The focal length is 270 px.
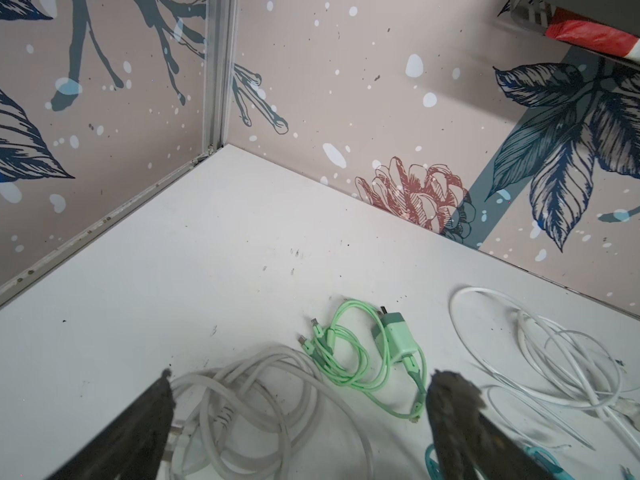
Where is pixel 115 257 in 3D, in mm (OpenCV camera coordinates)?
(-250, 20, 308)

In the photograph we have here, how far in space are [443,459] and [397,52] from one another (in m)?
0.537

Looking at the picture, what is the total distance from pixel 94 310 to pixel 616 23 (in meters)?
0.590

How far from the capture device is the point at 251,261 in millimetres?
373

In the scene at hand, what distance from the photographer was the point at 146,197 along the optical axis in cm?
45.7

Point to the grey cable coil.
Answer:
[247,399]

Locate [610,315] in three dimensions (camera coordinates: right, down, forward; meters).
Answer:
(0.556, 0.136, 0.574)

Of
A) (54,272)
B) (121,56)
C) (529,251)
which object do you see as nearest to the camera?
(54,272)

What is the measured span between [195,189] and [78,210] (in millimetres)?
161

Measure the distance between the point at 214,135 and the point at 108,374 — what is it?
0.492 metres

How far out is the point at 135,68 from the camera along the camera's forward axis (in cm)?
35.5

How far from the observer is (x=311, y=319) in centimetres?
34.4

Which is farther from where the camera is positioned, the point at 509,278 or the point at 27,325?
the point at 509,278

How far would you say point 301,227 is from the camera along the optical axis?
46.0 centimetres

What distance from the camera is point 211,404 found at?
0.237 m

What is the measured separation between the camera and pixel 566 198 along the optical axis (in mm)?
549

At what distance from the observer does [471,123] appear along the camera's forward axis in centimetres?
51.0

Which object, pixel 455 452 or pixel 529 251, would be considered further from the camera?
pixel 529 251
